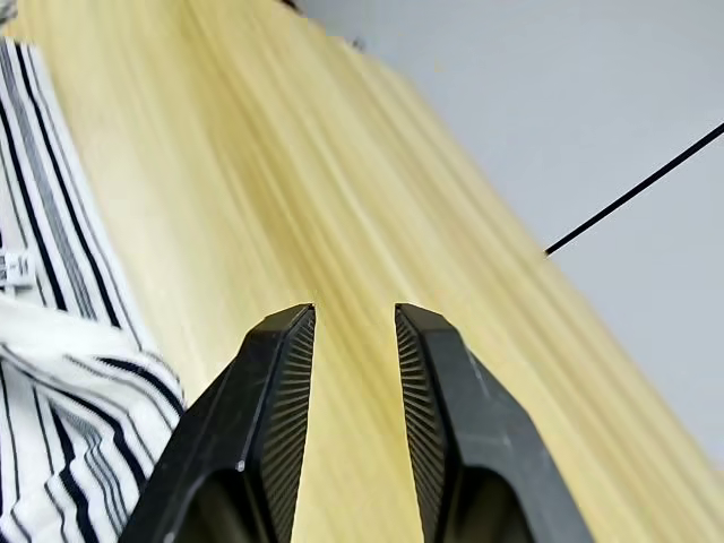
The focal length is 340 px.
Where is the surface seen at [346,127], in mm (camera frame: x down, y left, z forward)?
(-235, 18, 492)

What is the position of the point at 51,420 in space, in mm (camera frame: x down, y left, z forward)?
(49, 117, 130)

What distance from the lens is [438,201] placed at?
0.547 meters

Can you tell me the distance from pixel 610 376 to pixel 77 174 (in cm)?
69.3

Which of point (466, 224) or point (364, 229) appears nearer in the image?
point (364, 229)

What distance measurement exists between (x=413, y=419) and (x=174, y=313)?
159mm

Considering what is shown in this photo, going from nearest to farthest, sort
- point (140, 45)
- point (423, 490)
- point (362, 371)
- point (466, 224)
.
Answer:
point (423, 490) < point (362, 371) < point (140, 45) < point (466, 224)

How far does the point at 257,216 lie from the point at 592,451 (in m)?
0.416

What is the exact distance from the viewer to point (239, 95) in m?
0.365

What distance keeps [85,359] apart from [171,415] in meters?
0.042

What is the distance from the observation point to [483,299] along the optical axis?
0.434m

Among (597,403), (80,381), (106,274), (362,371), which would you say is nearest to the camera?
(80,381)

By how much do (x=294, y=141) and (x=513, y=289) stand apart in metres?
0.367

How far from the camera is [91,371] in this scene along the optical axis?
144mm

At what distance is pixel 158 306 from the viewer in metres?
0.185

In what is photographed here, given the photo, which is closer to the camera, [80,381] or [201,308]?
[80,381]

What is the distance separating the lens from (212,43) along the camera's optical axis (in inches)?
15.48

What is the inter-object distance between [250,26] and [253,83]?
0.168 m

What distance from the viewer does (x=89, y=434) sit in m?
0.134

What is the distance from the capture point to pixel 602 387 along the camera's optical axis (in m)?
0.499

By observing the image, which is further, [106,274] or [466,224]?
[466,224]

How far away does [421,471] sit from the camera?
7.0cm

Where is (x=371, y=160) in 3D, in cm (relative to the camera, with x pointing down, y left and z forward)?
(-18.3, -1.7, 47.8)
